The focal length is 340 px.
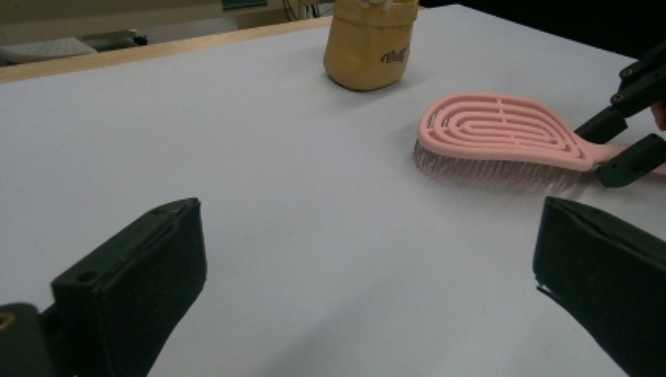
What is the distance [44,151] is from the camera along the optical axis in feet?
0.736

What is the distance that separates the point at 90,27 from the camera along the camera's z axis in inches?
45.49

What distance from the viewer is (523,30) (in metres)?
0.543

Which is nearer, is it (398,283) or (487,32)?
(398,283)

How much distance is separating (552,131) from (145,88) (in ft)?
1.082

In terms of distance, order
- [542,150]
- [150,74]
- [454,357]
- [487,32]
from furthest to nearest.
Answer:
[487,32] → [150,74] → [542,150] → [454,357]

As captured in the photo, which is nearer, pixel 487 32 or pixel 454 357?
pixel 454 357

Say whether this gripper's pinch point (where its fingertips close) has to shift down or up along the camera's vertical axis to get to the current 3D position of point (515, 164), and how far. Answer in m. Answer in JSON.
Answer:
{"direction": "up", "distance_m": 0.024}

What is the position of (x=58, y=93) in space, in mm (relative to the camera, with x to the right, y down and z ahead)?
(-229, -79, 282)

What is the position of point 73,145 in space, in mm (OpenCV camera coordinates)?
(-178, -30, 232)

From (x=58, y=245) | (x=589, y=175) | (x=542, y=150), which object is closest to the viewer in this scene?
(x=58, y=245)

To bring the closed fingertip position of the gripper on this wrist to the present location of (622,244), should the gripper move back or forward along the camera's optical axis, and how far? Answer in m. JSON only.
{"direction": "back", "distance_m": 0.047}

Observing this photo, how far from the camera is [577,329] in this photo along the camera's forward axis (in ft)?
0.527

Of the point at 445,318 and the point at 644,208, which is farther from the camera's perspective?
the point at 644,208

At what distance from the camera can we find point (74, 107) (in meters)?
0.267

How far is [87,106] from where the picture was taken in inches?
10.64

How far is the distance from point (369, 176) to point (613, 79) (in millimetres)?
385

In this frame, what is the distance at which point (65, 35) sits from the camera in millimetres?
1125

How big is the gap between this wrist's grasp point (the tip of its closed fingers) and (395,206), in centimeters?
10.4

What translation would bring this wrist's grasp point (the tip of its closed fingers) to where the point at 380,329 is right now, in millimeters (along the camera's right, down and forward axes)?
(12, 56, 39)

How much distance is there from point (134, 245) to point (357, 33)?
0.279m

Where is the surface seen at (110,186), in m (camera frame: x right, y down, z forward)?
(-0.135, -0.002, 0.206)

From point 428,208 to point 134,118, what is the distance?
23.0 cm

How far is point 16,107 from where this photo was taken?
10.26 inches

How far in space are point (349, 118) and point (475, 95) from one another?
0.326 ft

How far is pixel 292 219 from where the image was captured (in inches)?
7.80

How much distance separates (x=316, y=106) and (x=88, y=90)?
0.642 feet
